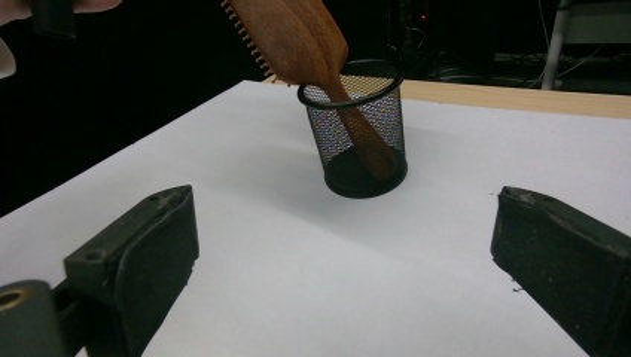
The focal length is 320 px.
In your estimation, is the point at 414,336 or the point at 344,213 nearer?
the point at 414,336

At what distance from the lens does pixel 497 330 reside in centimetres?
18.4

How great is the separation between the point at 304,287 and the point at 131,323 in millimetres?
186

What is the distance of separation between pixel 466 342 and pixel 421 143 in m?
0.208

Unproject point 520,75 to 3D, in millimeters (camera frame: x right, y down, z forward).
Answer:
(1094, -549, 1711)

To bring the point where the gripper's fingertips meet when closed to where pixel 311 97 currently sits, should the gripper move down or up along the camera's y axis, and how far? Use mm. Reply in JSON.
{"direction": "up", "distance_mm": 80}

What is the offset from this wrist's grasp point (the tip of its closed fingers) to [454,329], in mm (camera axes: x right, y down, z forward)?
(74, 83, 78)

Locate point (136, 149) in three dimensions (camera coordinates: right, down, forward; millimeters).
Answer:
(-279, -45, 503)

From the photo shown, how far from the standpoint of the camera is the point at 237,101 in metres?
0.565

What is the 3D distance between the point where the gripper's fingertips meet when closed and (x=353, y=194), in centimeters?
18.7

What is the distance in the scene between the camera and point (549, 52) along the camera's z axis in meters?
1.343

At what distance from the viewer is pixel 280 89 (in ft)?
1.842

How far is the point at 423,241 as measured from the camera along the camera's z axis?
24.4 centimetres

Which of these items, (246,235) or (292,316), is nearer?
(292,316)

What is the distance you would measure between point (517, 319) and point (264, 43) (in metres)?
0.265

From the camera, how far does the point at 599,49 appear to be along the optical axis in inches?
60.04

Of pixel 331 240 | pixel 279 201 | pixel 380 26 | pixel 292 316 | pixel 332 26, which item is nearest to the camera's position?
pixel 292 316

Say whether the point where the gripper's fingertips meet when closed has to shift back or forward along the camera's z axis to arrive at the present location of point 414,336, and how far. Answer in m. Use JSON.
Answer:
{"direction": "forward", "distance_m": 0.079}

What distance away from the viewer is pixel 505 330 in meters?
0.183

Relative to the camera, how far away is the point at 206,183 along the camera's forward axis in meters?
0.378

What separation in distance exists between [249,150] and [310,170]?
0.346 feet

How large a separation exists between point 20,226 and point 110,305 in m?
0.476

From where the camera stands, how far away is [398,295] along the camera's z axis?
0.216m

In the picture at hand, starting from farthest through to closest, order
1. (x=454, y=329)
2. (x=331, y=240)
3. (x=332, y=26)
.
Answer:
(x=332, y=26)
(x=331, y=240)
(x=454, y=329)

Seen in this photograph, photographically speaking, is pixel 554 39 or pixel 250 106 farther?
pixel 554 39

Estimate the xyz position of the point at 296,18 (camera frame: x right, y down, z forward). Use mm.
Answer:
(-15, -136, 275)

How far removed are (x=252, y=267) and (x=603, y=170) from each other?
29.2 centimetres
